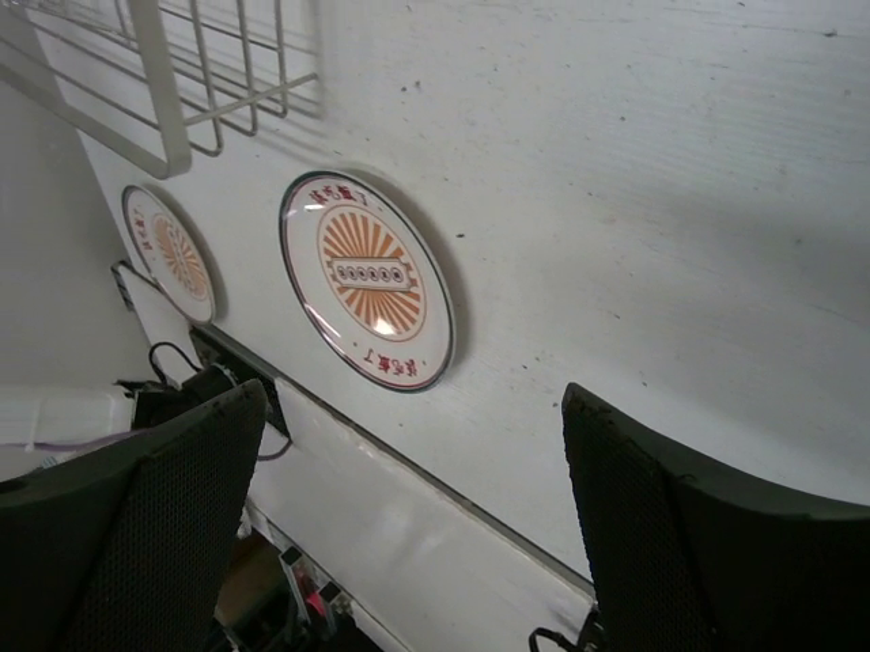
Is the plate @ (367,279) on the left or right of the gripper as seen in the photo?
Compared with the jaws, the plate @ (367,279) is off to the left.

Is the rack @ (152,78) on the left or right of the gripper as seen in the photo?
Compared with the jaws, the rack is off to the left.

